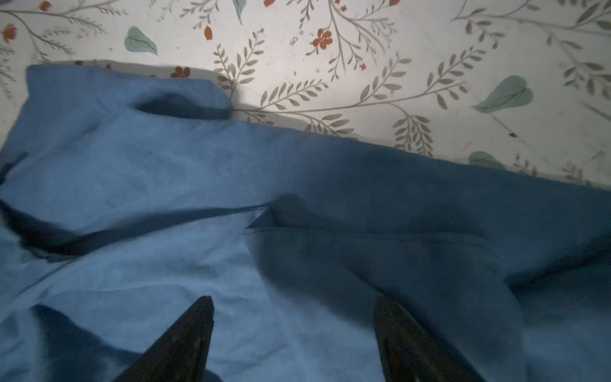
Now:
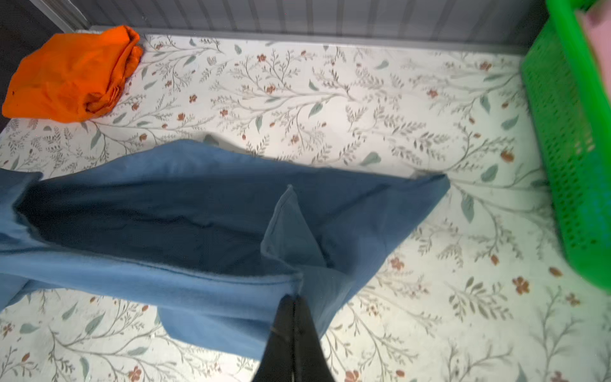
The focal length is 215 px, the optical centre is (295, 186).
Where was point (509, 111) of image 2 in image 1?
out of view
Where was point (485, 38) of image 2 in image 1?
out of view
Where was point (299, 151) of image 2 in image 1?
[332, 70]
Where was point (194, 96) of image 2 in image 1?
out of view
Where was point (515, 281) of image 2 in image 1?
out of view
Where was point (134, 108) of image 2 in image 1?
out of view
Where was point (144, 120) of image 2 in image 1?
out of view
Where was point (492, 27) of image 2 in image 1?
out of view
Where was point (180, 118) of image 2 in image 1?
out of view
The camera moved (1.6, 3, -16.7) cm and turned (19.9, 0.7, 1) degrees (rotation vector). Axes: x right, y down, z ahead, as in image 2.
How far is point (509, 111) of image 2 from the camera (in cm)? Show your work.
In image 1: out of view, so can't triangulate
Depth by eye: about 30.2 cm
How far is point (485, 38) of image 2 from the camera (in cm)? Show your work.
In image 1: out of view, so can't triangulate
Depth by eye: about 36.4 cm
